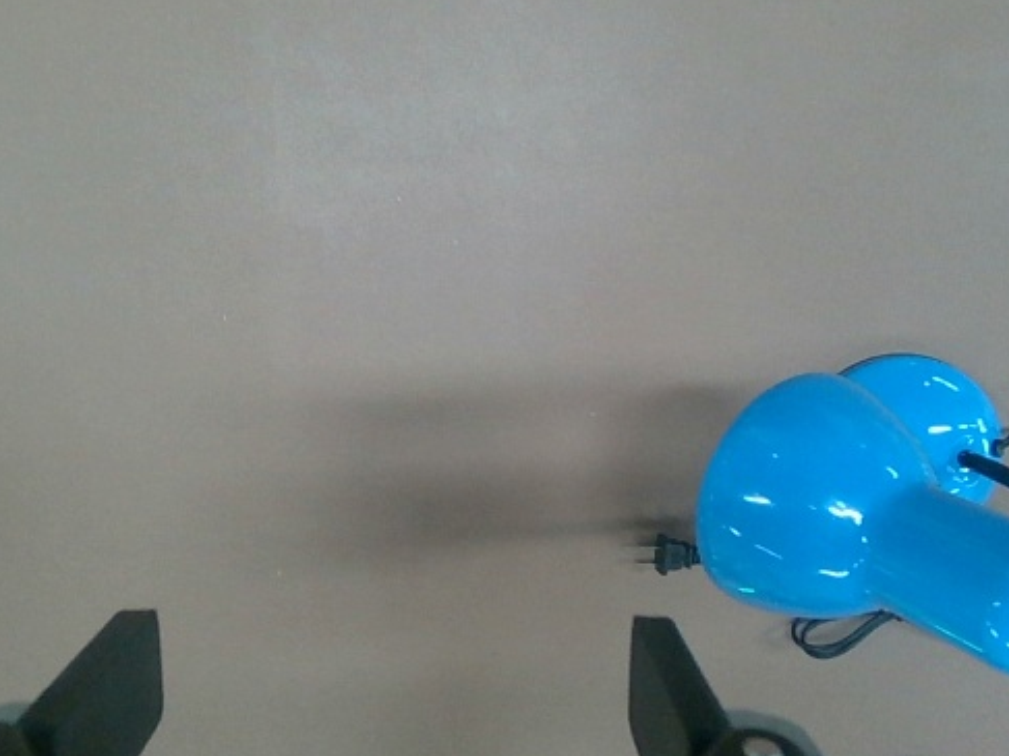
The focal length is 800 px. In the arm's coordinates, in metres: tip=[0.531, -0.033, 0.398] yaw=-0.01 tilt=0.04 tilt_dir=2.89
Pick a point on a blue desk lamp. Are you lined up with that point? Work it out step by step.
Blue desk lamp: pixel (850, 483)
Going straight down, the gripper lands at: (459, 367)
Offset right in the picture ~ 0.165 m
Offset up in the picture ~ -0.016 m
Picture right, in the arm's axes = (cos(yaw), sin(yaw)) = (cos(-0.01), sin(-0.01)) = (1.000, -0.010)
Picture up, in the arm's axes = (-sin(yaw), cos(yaw)) = (0.010, 1.000)
Move = offset right * picture right + offset up * picture up = 0.165 * (1.000, -0.010) + (-0.016) * (0.010, 1.000) = (0.165, -0.018) m
Target = tip + move = (0.531, -0.033) + (0.165, -0.018) = (0.696, -0.051) m
Length of the move = sqrt(0.165**2 + (-0.018)**2) = 0.166 m
Lined up (within 0.02 m)? 0.166 >= 0.02, so no
